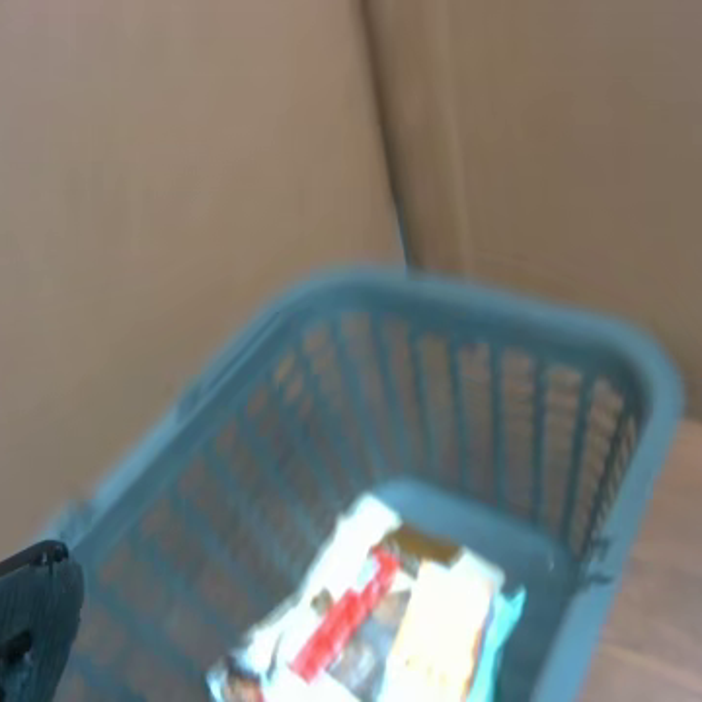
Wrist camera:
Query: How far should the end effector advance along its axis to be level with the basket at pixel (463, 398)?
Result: about 0.386 m
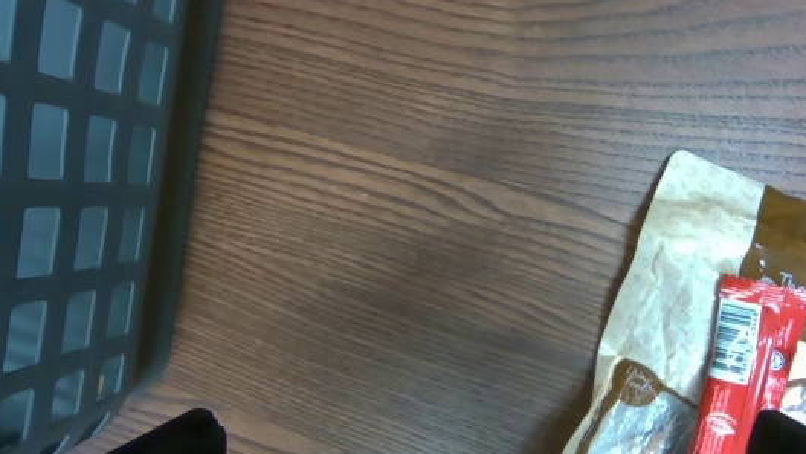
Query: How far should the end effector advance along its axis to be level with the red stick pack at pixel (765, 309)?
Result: about 0.100 m
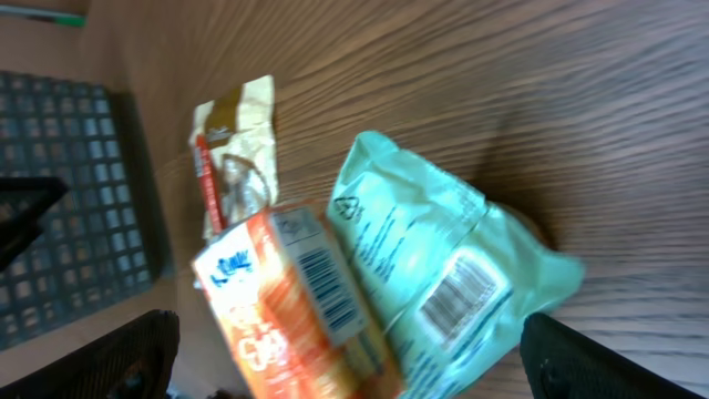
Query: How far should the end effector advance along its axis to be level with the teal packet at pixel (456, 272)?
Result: about 0.013 m
